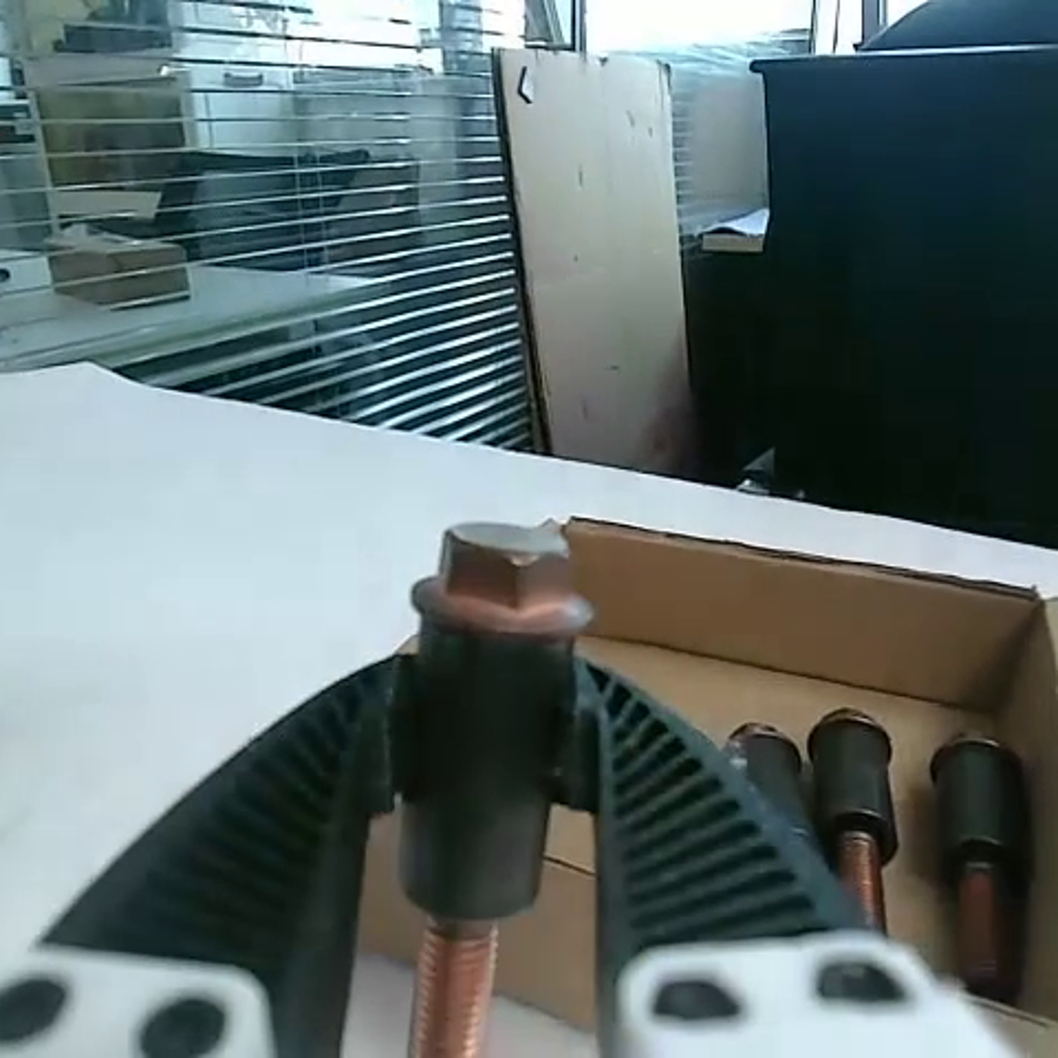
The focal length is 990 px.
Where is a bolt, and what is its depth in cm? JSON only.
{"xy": [847, 748], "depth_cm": 24.6}
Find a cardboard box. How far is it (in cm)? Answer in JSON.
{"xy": [735, 633], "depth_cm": 31.4}
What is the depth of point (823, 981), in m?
0.076
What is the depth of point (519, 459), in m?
0.565
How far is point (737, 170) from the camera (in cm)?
158.9
